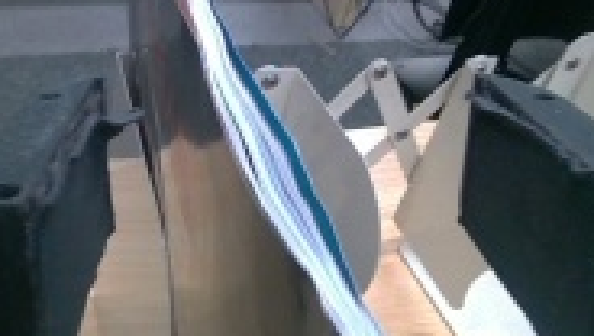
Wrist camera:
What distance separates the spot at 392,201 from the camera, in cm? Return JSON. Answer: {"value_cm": 53.1}
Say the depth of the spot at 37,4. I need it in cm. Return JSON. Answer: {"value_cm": 169.8}
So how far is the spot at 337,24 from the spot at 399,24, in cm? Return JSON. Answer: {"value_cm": 21.4}
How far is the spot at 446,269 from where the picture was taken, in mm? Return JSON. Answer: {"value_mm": 449}
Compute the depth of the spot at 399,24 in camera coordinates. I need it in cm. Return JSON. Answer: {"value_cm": 206.2}
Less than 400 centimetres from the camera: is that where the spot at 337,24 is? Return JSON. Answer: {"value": true}
